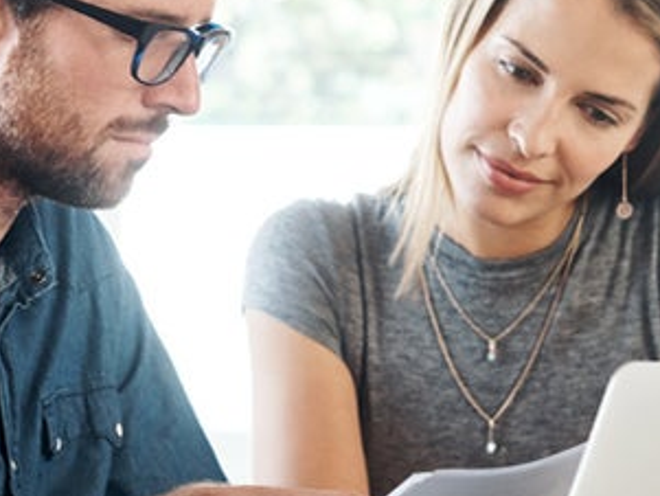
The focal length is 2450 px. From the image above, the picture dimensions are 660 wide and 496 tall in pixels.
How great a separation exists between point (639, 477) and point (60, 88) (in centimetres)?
54

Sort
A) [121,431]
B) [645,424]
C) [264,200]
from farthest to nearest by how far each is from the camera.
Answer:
[264,200] → [121,431] → [645,424]

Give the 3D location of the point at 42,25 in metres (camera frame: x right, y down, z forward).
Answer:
(-0.19, -0.15, 1.60)

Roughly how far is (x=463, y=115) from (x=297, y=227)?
0.56 feet

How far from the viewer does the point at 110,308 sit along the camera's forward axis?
1.85m

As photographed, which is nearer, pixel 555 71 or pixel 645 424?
pixel 645 424

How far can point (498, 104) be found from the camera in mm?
1972

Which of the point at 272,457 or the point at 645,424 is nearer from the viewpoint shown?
the point at 645,424

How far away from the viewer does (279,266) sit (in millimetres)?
2024

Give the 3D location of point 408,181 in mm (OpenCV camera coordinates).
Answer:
(66, -56, 2084)

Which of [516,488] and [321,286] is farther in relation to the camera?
[321,286]

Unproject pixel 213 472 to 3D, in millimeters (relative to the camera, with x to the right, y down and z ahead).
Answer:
(-90, 175, 1911)

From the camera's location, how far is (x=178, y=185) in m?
3.00

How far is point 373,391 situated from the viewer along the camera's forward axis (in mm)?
2031

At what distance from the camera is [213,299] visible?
3.00m

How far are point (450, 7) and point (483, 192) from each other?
156 mm

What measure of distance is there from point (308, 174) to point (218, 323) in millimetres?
212

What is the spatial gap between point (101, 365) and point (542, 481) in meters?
0.53

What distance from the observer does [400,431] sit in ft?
6.62

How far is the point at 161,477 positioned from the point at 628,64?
1.63ft

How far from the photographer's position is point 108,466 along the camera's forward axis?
1800mm

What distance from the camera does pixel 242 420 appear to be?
116 inches

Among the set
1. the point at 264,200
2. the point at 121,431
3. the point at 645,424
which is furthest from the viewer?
the point at 264,200
